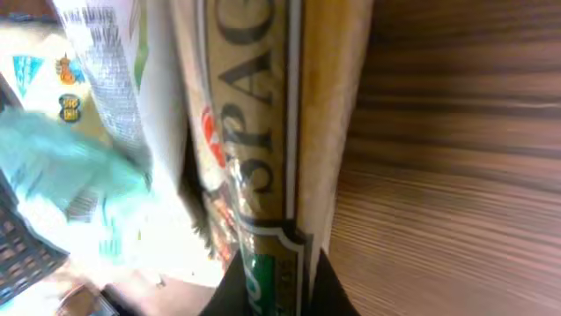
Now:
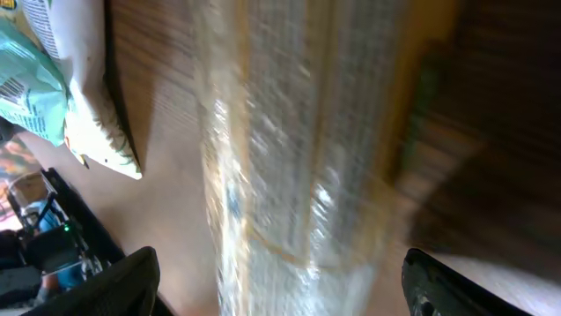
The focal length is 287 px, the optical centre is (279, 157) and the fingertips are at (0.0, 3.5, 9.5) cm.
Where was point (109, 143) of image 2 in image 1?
[205, 251]
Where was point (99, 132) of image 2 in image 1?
[197, 240]
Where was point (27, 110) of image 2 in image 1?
[104, 227]
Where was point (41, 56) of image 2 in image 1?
[113, 152]
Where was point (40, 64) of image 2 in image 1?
[114, 161]
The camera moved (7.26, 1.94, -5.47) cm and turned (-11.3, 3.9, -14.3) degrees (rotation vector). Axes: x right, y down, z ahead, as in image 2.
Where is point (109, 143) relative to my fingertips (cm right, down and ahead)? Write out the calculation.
Same point in image 1: (205, 251)
Lens distortion: small
Corrected for the turn = (205, 251) rotated by (11.3, -3.9, 14.3) degrees = (173, 170)
Shift in x = 173 − 109 = 64 px
Pixels from centre = 173 − 279 = -106 px
Depth = (focal length × move right − pixels from centre × move ahead) / shift = (287 × 7.26 − (-106) × (-5.47)) / 64 = (2083.62 − 579.82) / 64 = 1503.8 / 64 = 23.5 cm
Right of the camera ≈ -14.1 cm
Down from the camera ≈ -1.2 cm
Offset = (right, down, depth) − fingertips = (-14.1, -1.2, 23.5) − (0.0, 3.5, 9.5) = (-14.1, -4.7, 14.0) cm
If I closed now, would that point be between the fingertips? no
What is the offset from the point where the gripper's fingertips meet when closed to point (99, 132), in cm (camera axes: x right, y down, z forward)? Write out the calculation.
Same point in image 1: (197, 240)
Lens distortion: small
Corrected for the turn = (197, 240) rotated by (11.3, -3.9, 14.3) degrees = (167, 158)
Shift in x = 167 − 99 = 68 px
Pixels from centre = 167 − 279 = -112 px
Depth = (focal length × move right − pixels from centre × move ahead) / shift = (287 × 7.26 − (-112) × (-5.47)) / 68 = (2083.62 − 612.64) / 68 = 1470.98 / 68 = 21.6 cm
Right of the camera ≈ -13.7 cm
Down from the camera ≈ -1.9 cm
Offset = (right, down, depth) − fingertips = (-13.7, -1.9, 21.6) − (0.0, 3.5, 9.5) = (-13.7, -5.4, 12.1) cm
If I closed now, would that point be between the fingertips? no
